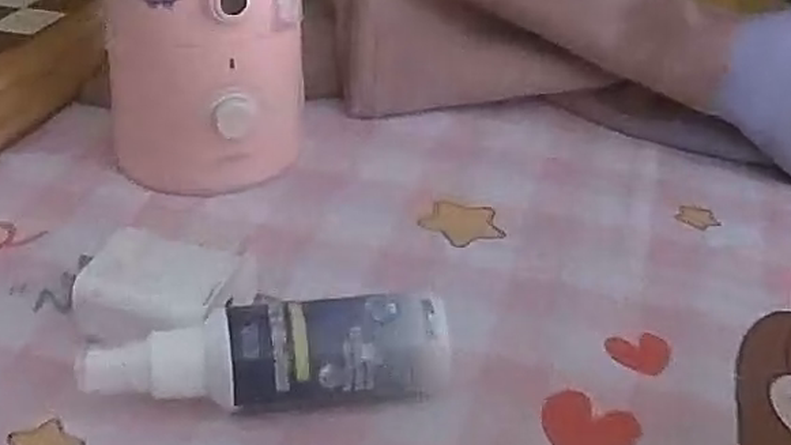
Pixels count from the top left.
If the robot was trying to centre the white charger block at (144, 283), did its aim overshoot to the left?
No

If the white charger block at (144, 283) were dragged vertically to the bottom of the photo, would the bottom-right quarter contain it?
No

